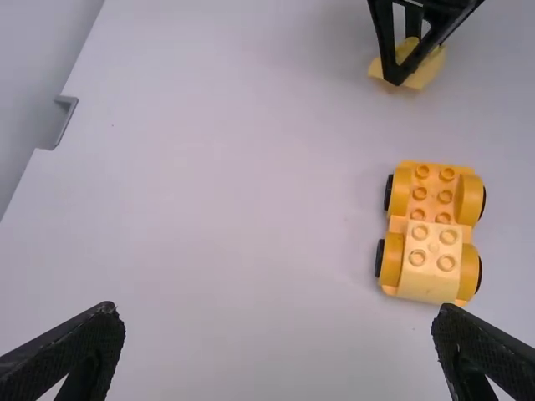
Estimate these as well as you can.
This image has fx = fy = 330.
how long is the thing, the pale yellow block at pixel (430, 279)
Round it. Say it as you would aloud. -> five centimetres
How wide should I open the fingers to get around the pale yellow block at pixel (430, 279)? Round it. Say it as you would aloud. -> three centimetres
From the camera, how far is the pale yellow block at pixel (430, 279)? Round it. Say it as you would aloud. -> nineteen centimetres
